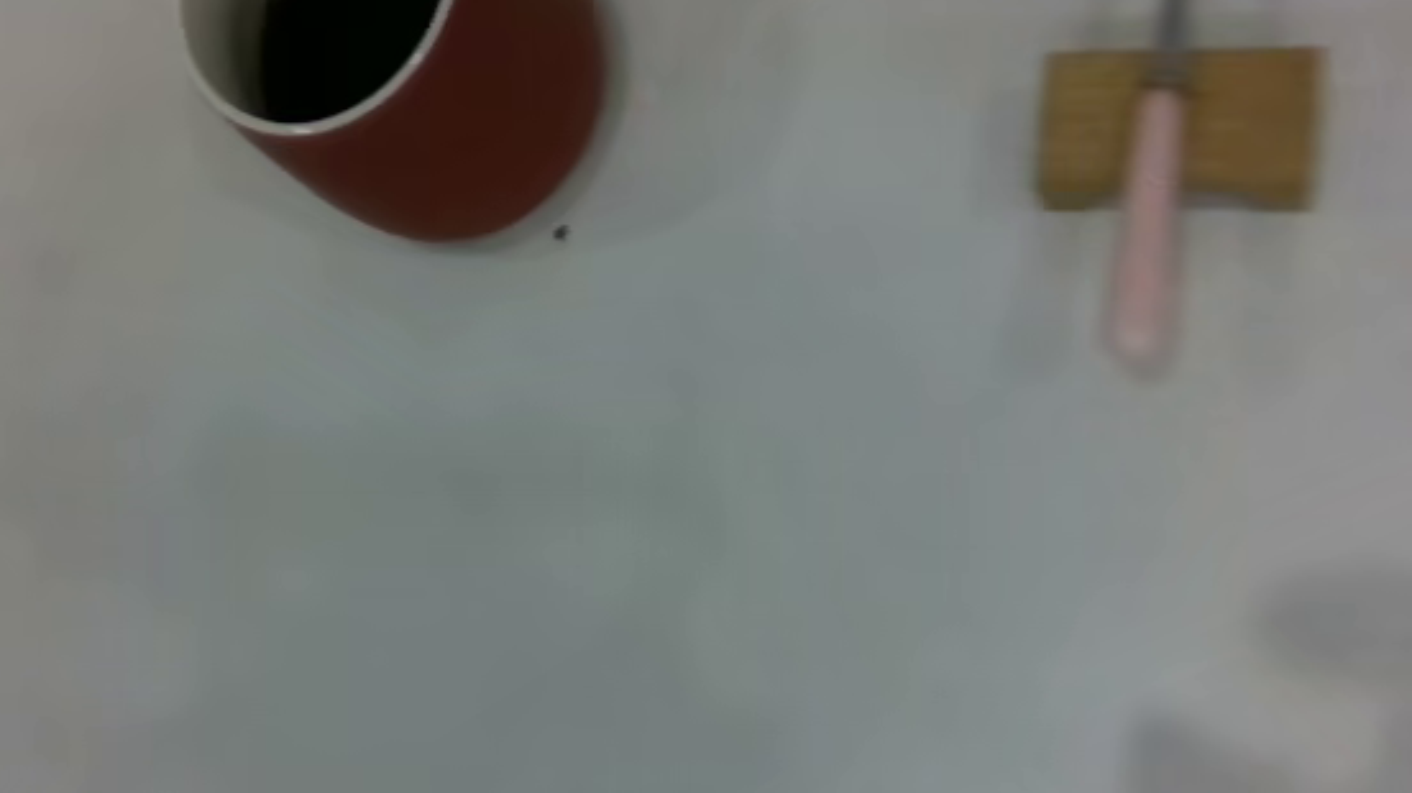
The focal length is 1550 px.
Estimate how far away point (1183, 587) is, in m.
0.375
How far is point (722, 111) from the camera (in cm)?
42.9
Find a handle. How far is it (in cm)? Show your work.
Position in the image: (1142, 318)
Endpoints: (1139, 372), (1153, 91)
Size in pixels = sqrt((1153 - 1139)^2 + (372 - 91)^2) = 281 px
Real size ≈ 6.6 cm
Depth = focal length * real size / size in pixels = 1550 * 6.6 / 281 = 36.4 cm
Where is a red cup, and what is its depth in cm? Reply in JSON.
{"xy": [482, 124], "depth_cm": 38.5}
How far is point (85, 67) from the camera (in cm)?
51.1
